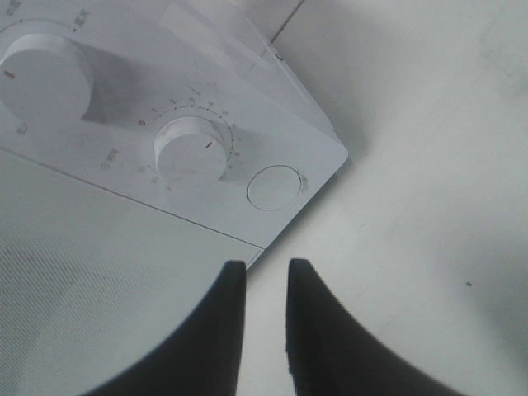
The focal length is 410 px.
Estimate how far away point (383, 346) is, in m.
0.07
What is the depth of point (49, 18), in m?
0.18
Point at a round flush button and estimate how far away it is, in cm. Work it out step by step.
Pixel: (274, 187)
Edges: (250, 200), (299, 175)
Size in pixels = √((299 − 250)² + (200 − 175)²) = 55 px
Physical size ≈ 3.5 cm
Distance from the camera = focal length × physical size / size in pixels = 410 × 3.5 / 55 = 26.1 cm
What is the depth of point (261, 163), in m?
0.25
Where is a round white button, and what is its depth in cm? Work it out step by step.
Pixel: (46, 74)
Edges: (47, 34), (47, 124)
Size in pixels = 124 − 34 = 90 px
Physical size ≈ 3.9 cm
Distance from the camera = focal length × physical size / size in pixels = 410 × 3.9 / 90 = 17.8 cm
